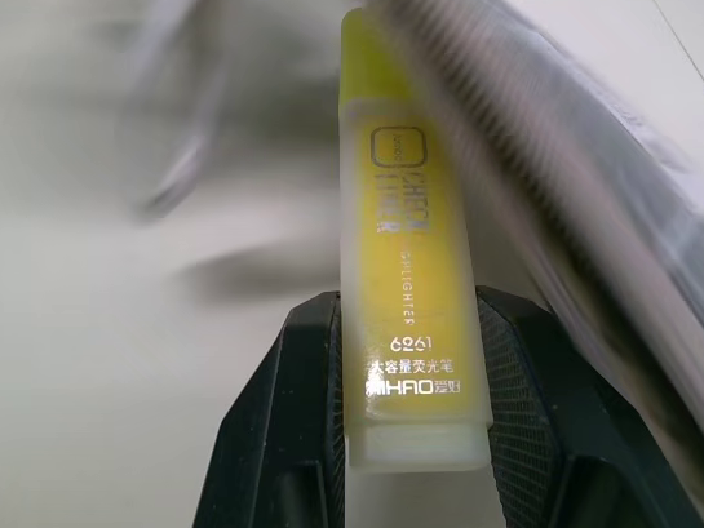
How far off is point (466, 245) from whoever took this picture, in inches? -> Roughly 3.5 inches.
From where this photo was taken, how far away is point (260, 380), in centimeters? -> The camera is 6.7 centimeters from point (260, 380).
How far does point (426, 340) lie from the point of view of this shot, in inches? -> Looks like 3.2 inches.
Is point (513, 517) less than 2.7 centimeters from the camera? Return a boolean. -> false
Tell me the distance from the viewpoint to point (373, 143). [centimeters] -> That's 10.0 centimeters.
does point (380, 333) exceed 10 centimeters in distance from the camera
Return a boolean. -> false
